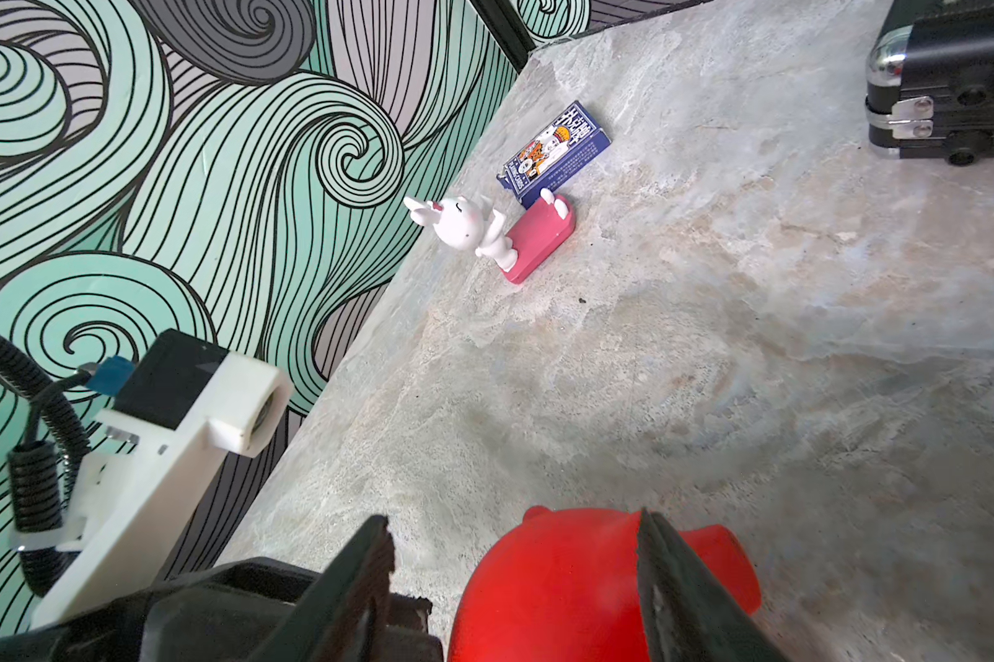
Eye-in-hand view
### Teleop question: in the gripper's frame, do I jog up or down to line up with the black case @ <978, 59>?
up

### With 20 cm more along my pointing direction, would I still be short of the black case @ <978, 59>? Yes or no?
No.

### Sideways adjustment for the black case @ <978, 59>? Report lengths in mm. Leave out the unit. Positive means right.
181

